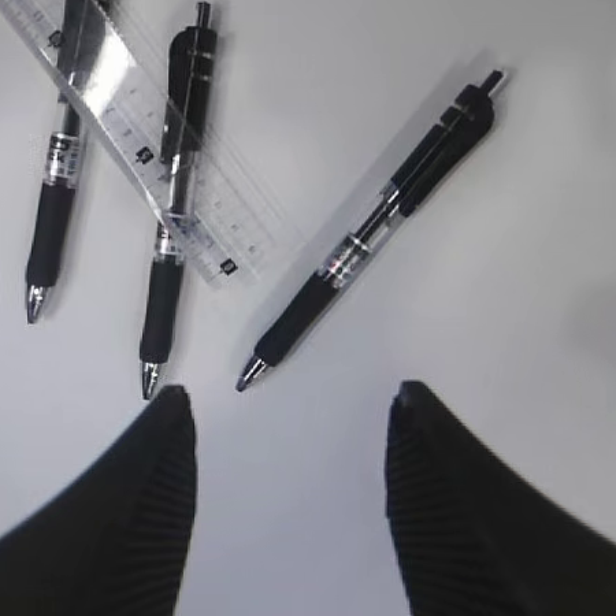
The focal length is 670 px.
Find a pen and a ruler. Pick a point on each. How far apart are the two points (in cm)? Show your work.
Pen: at (470, 119), depth ≈ 23.1 cm
Ruler: at (234, 233), depth ≈ 24.1 cm
Difference across the image ≈ 9.0 cm
Depth difference = 24.1 - 23.1 = 1.0 cm
Total distance = √(difference across the image² + depth difference²) = √(9.0² + 1.0²) = 9.1 cm
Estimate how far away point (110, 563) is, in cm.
6.8
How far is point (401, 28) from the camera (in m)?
0.24
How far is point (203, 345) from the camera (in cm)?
26.0
